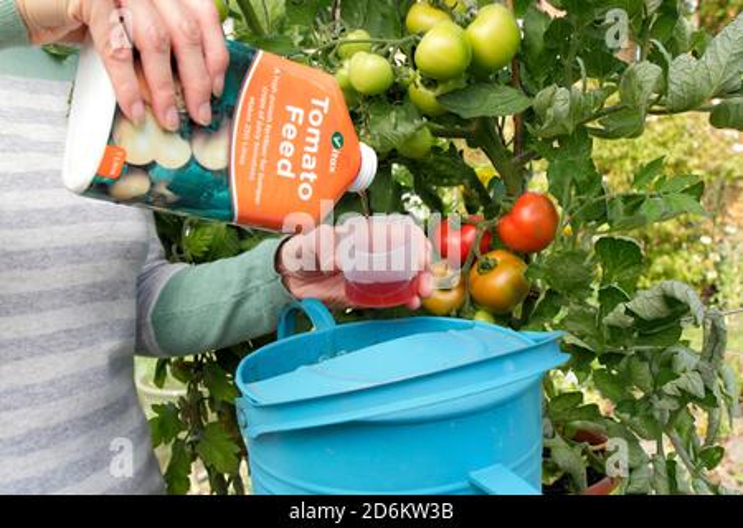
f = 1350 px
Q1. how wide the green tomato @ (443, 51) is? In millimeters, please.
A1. 49

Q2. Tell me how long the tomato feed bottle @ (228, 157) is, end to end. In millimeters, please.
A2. 244

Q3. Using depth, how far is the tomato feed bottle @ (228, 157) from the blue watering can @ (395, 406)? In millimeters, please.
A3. 244

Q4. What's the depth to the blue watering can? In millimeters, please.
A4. 983

